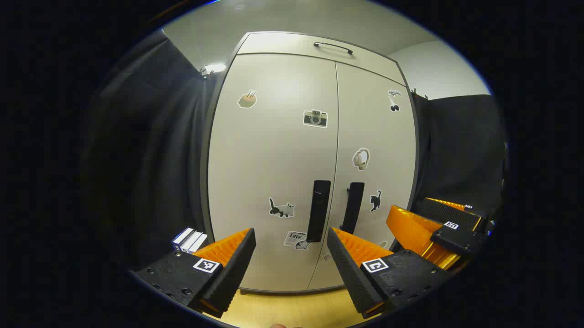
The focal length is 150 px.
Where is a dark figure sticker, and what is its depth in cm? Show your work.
Location: (283, 211)
Edge pixels: (270, 206), (294, 212)
Span in pixels = √((294 - 270)² + (212 - 206)²) = 25 px
Physical span ≈ 4.8 cm
Distance from the camera = focal length × physical span / span in pixels = 150 × 4.8 / 25 = 28.8 cm
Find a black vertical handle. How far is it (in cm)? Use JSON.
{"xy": [321, 189], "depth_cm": 23.7}
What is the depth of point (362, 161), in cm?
26.9
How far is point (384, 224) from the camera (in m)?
0.283
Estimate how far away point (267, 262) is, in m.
0.283
